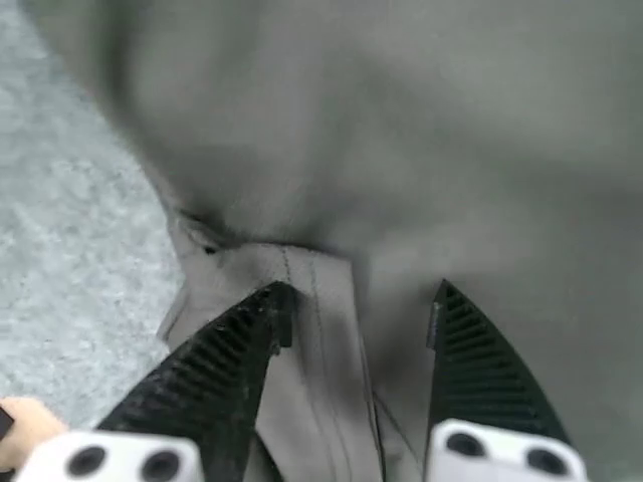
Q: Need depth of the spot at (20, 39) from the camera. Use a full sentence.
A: The spot at (20, 39) lies at roughly 113mm from the camera.
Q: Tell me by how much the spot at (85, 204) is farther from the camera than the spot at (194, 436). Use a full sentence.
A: Along the optical axis, the spot at (85, 204) is offset behind the spot at (194, 436) by 53mm.
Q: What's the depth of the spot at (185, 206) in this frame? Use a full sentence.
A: The spot at (185, 206) is at a depth of 133mm.
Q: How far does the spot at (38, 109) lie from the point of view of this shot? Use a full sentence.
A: The depth at the spot at (38, 109) is 122mm.
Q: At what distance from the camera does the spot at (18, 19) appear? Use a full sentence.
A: The distance between the lens and the spot at (18, 19) is 111mm.
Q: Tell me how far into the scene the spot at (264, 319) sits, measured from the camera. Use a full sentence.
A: The spot at (264, 319) lies at roughly 117mm from the camera.
